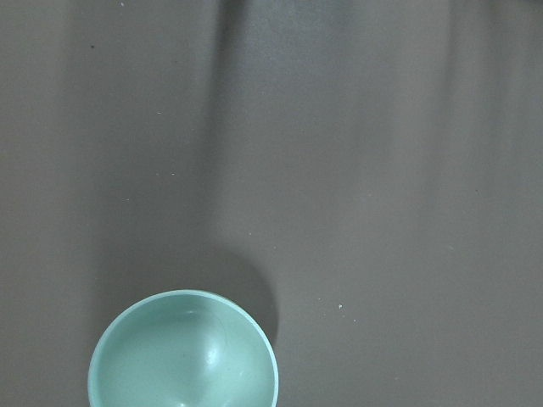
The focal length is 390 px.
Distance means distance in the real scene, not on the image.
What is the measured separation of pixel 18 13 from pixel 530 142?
0.458 meters

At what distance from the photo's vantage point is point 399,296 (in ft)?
1.133

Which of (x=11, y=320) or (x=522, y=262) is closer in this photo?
(x=11, y=320)

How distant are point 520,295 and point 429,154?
151mm

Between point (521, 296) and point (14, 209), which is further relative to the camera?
point (521, 296)

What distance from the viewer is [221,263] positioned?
0.339 m

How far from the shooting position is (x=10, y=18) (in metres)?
0.327

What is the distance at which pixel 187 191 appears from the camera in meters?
0.337

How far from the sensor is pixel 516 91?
34.9 centimetres

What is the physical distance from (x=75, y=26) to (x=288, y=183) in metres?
0.224

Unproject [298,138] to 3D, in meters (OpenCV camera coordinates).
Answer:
(0.022, -0.055, 0.341)

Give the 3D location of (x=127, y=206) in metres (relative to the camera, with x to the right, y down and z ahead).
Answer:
(-0.123, 0.004, 0.334)

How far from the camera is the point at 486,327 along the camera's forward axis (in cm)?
34.9

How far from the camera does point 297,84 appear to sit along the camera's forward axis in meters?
0.341

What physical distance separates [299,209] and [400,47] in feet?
0.548

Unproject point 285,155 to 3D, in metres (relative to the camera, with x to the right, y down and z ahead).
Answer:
(0.011, -0.041, 0.341)

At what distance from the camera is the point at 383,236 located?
34.5 centimetres

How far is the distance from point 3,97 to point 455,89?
387 millimetres

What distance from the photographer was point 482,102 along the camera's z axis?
1.141ft

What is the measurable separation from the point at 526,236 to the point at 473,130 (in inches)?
4.23
